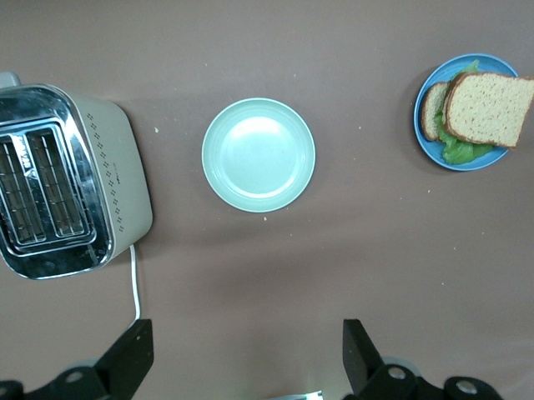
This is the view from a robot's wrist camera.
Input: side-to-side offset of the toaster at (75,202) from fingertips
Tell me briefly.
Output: Roughly 0.24 m to the left.
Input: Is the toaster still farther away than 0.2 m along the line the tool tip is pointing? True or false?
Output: true
